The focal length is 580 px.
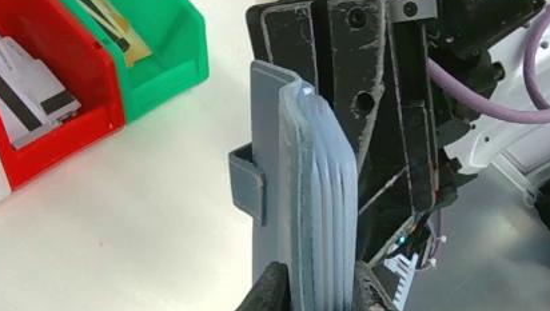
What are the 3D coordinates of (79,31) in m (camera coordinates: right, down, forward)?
(-0.160, -0.102, 0.502)

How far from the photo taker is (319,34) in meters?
0.233

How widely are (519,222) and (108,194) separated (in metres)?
0.624

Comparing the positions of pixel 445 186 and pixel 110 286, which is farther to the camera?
pixel 445 186

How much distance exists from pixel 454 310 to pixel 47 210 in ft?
1.560

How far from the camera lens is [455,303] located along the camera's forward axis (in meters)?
0.691

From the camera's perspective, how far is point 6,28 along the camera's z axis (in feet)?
1.790

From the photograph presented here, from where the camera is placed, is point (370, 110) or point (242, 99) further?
point (242, 99)

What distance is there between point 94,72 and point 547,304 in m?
0.679

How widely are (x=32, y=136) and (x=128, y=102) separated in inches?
3.41

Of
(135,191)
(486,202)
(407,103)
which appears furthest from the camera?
(486,202)

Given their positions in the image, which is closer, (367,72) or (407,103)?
(367,72)

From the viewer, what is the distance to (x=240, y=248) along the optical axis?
0.571m

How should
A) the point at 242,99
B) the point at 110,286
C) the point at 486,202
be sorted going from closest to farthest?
the point at 110,286 → the point at 242,99 → the point at 486,202

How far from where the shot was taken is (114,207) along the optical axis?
522 millimetres

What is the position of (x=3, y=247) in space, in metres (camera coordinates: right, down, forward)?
(-0.208, 0.072, 0.458)

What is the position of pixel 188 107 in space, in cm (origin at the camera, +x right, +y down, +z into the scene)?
(-8.9, -5.0, 62.6)

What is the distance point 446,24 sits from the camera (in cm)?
29.3

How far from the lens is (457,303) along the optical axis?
69.3 centimetres

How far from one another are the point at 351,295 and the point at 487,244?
2.429 ft

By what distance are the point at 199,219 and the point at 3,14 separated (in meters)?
0.250

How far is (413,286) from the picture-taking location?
2.193 feet

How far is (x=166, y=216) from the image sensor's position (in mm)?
544
